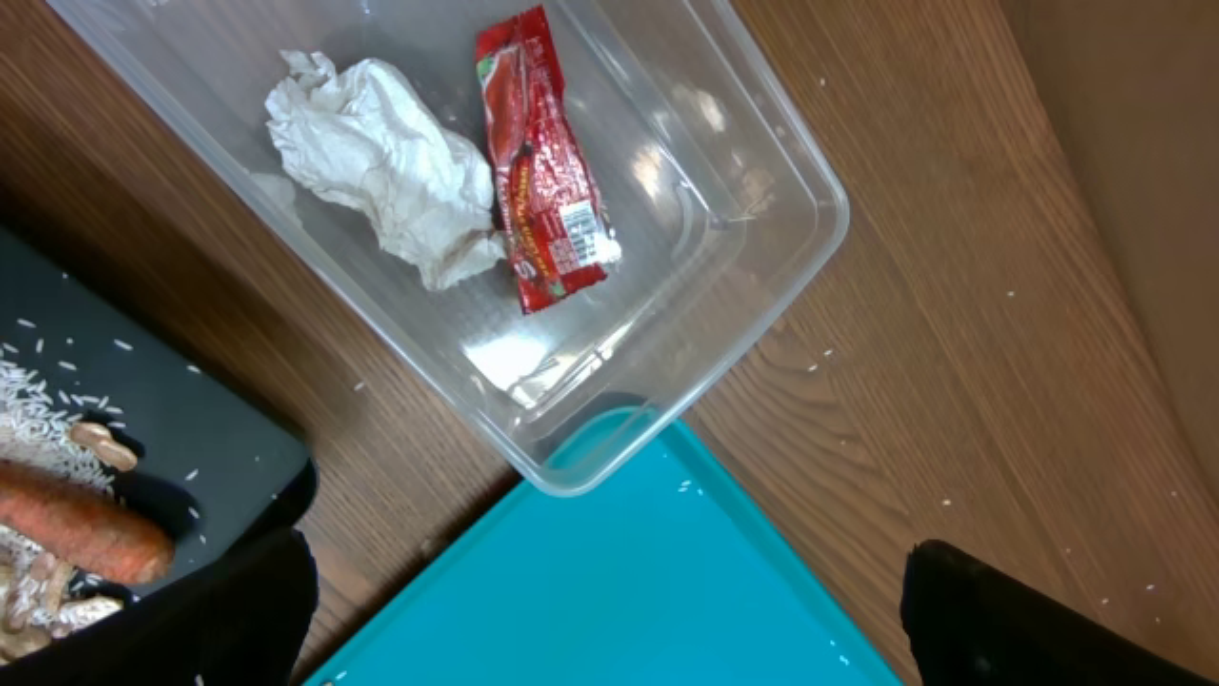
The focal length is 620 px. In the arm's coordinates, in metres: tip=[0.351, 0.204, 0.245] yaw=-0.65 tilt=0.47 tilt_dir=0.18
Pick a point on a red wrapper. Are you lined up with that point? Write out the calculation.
Red wrapper: at (560, 235)
Going straight down, the gripper lands at: (457, 353)
Gap right in the image ≈ 0.051 m
Gap up in the image ≈ 0.062 m
Image right, in the arm's axes = (cos(yaw), sin(yaw)) = (cos(-0.65), sin(-0.65)) = (0.796, -0.605)
Image up, in the arm's axes = (-sin(yaw), cos(yaw)) = (0.605, 0.796)
Move = gap right × image right + gap up × image up = 0.051 × (0.796, -0.605) + 0.062 × (0.605, 0.796) = (0.078, 0.018) m
Target = tip + move = (0.351, 0.204) + (0.078, 0.018) = (0.429, 0.222) m
Length of the move = √(0.078² + 0.018²) = 0.080 m
Lined up (within 0.02 m)? 0.080 ≥ 0.02, so no
